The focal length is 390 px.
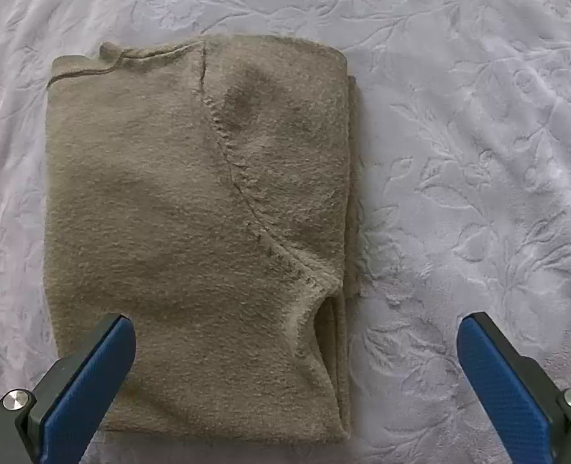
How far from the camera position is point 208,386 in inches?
8.43

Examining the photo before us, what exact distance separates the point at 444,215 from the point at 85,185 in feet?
0.765

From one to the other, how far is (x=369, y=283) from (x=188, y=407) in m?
0.136

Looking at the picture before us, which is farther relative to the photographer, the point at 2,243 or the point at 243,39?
the point at 2,243

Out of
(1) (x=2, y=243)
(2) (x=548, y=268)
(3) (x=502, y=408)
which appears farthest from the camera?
(1) (x=2, y=243)

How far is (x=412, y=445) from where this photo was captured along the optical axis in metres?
0.219

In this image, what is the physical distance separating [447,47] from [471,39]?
0.071 ft

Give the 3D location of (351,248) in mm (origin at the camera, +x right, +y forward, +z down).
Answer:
(40, 235, 10)

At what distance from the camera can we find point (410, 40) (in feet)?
0.795

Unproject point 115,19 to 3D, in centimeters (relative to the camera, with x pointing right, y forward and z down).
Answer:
(-15.9, 28.9, -19.2)

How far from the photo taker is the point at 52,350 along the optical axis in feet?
0.883

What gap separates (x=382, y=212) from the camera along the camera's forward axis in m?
0.235

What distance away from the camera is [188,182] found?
226 mm

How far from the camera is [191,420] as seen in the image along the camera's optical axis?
0.708ft

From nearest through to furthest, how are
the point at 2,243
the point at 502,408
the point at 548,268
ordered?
1. the point at 502,408
2. the point at 548,268
3. the point at 2,243

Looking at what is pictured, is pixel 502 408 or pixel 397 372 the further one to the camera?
pixel 397 372

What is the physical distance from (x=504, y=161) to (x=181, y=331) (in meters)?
0.233

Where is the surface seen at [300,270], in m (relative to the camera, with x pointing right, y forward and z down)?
(0.008, 0.209, 0.021)

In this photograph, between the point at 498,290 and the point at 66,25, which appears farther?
the point at 66,25

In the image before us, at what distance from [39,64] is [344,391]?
39.9 cm

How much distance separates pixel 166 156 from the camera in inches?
9.12

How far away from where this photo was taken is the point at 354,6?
0.251m

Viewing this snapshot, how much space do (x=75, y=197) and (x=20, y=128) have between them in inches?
6.34
